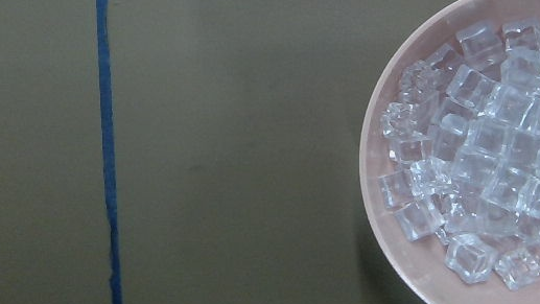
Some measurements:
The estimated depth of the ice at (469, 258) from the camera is 31.4 centimeters.
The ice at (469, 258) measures 3.1 centimeters across.
